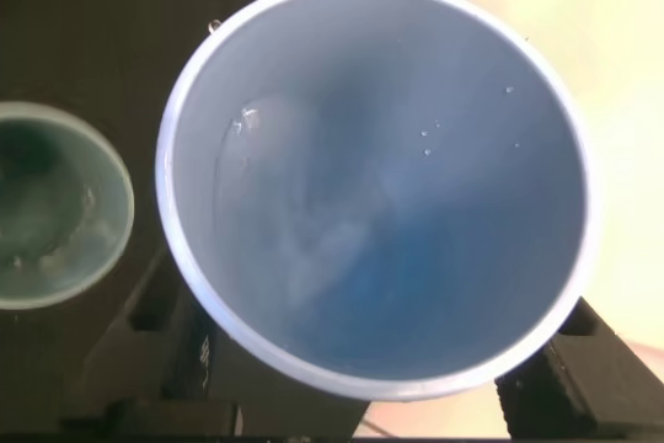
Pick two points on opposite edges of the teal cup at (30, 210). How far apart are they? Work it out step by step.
Real size ≈ 7.4 cm
Opposite edges: (30, 103), (30, 308)
Size in the image = 308 - 103 = 205 px
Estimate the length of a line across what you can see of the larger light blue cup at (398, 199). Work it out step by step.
Real size ≈ 8.0 cm
Opposite edges: (159, 199), (588, 199)
Size in the image = 588 - 159 = 429 px
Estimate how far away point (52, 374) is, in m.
0.244
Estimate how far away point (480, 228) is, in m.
0.106
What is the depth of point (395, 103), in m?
0.112
